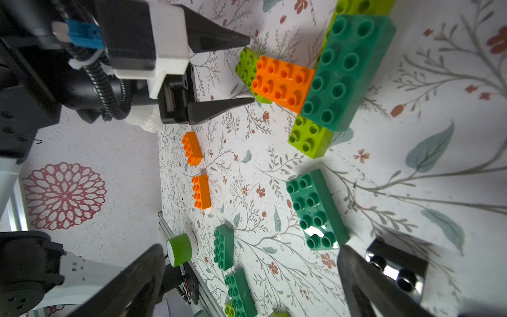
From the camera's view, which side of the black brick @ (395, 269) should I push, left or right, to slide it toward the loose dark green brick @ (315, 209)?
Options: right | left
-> right
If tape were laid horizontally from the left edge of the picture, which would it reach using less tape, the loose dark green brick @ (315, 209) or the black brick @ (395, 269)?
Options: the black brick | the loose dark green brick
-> the loose dark green brick
